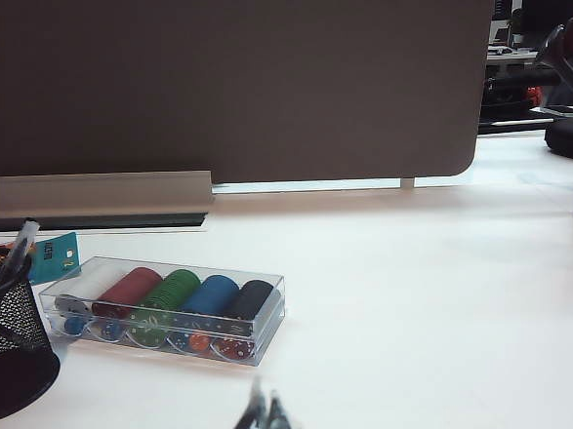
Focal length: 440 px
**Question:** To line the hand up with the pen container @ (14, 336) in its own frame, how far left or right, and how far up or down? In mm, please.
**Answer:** 202 to the left and 146 down

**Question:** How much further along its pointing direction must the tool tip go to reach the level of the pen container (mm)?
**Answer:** 164

